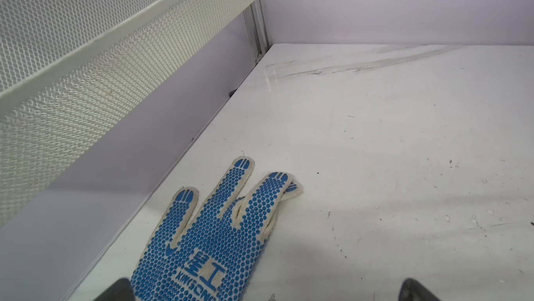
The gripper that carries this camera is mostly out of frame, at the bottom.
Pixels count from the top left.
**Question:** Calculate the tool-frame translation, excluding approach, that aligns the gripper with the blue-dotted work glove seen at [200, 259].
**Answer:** You'd move 0.060 m left and 0.106 m down.

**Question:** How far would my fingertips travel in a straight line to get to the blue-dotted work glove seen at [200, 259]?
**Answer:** Looks like 0.164 m.

